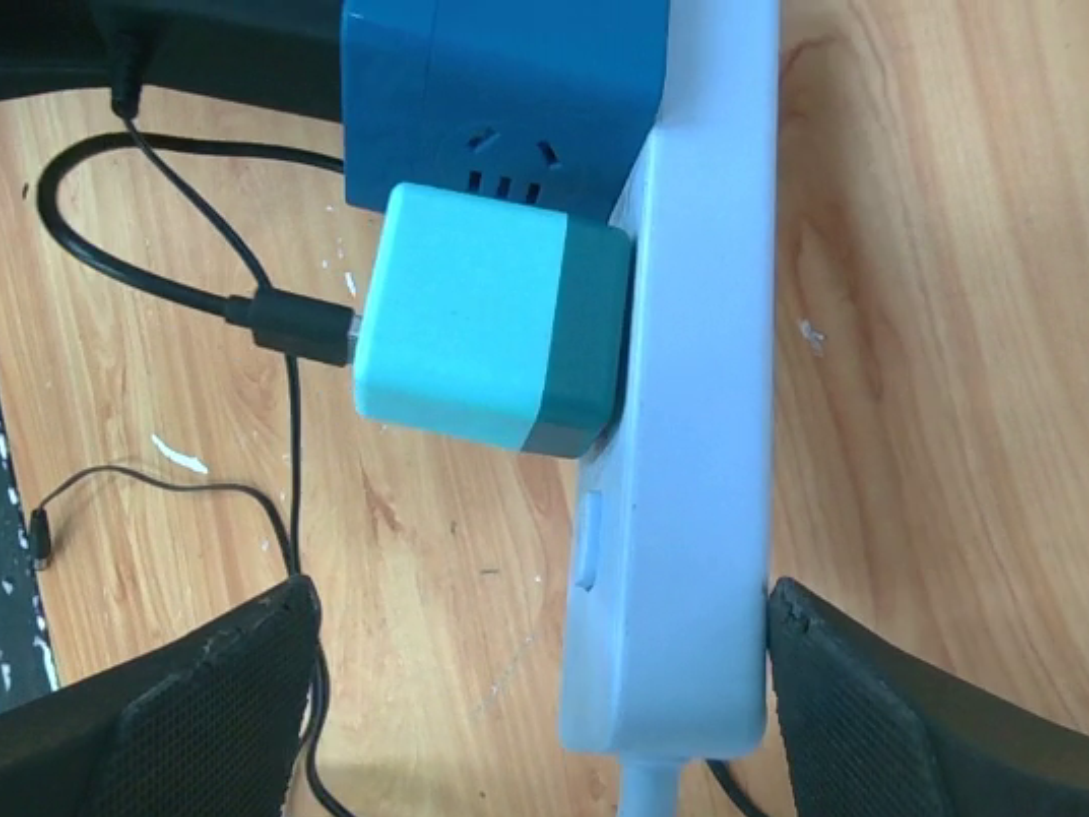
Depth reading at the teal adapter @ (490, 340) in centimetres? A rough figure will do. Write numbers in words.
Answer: Seventeen centimetres
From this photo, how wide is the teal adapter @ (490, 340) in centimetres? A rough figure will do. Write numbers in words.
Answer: Five centimetres
